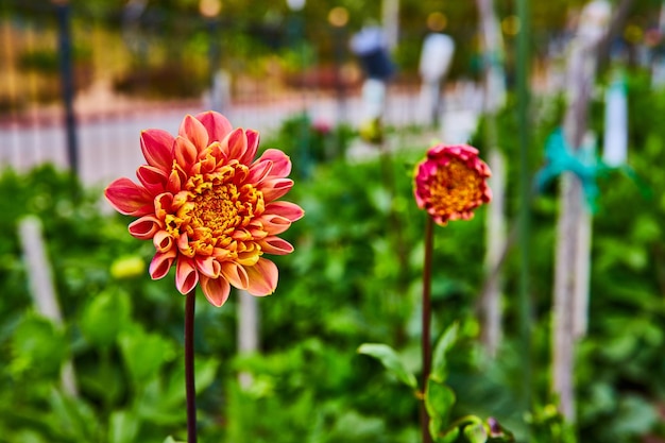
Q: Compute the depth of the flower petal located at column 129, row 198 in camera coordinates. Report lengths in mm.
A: 606 mm
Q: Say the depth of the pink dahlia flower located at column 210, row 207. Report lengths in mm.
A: 612 mm
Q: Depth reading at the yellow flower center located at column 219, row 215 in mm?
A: 610 mm
